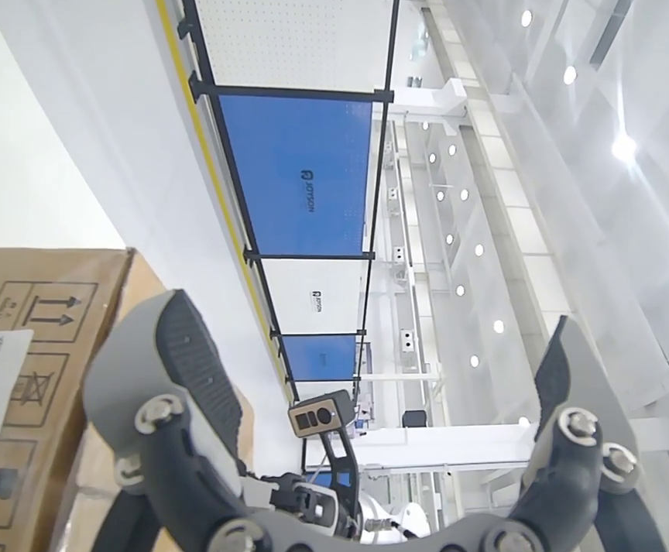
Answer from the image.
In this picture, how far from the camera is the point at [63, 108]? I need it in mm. About 1315 millimeters.
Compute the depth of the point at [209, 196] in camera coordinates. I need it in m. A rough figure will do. It's 2.65 meters away.
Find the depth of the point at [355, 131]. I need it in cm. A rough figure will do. The camera is 250 centimeters from the point at [355, 131].
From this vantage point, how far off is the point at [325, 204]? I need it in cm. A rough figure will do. Approximately 300 centimeters.
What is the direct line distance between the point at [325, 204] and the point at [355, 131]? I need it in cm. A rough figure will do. They're about 66 centimeters apart.
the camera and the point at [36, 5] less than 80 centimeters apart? no
